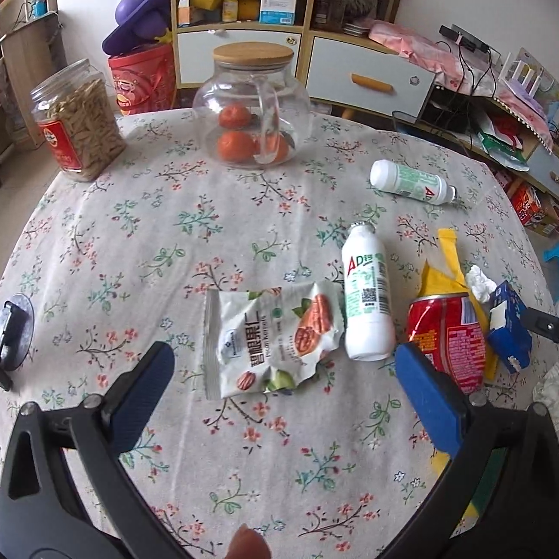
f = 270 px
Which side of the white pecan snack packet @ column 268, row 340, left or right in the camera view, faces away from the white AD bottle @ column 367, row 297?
left

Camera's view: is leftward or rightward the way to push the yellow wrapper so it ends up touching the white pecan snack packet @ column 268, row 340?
leftward

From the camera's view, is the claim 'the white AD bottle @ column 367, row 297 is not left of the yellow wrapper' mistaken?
yes

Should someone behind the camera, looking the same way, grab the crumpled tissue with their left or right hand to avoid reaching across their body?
right

